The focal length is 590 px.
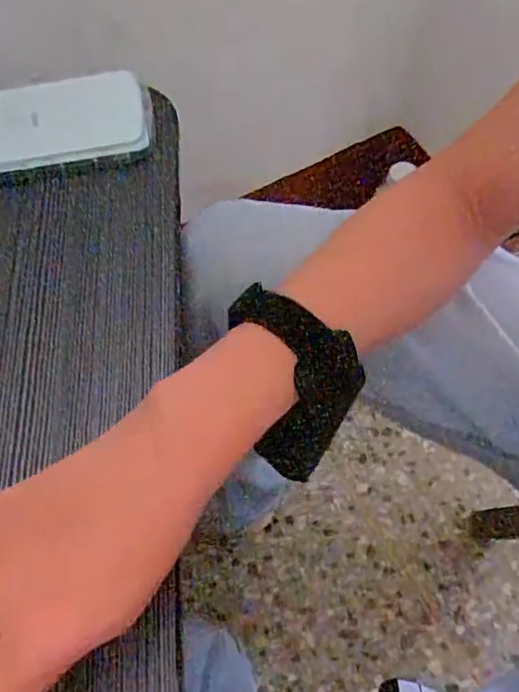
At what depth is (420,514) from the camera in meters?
0.755

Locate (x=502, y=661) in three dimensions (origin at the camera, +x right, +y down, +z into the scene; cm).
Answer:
(28.2, 36.6, 67.2)

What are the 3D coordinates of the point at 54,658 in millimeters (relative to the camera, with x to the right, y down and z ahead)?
(-71, 109, 199)

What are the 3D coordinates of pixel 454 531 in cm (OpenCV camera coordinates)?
(24.8, 23.7, 74.5)

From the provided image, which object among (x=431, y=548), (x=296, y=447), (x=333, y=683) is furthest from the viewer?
(x=431, y=548)

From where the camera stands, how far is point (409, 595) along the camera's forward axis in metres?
0.712

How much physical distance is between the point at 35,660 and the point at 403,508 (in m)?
0.631

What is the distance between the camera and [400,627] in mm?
695

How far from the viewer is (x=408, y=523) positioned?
2.465 ft

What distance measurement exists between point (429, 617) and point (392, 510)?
13.3 centimetres

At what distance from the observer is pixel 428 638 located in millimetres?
689

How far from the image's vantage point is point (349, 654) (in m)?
0.682

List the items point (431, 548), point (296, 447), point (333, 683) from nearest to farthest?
point (296, 447) < point (333, 683) < point (431, 548)

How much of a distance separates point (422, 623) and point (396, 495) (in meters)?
0.156

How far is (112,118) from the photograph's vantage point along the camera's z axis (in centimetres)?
38.5

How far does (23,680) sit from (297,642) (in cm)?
56.2

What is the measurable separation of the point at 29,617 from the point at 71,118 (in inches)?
11.87

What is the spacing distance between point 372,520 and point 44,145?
0.589 meters

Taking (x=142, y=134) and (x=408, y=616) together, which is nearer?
(x=142, y=134)

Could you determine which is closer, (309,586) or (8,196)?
(8,196)

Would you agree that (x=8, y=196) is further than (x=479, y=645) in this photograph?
No

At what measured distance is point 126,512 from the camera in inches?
8.93

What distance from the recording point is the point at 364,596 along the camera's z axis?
2.329ft
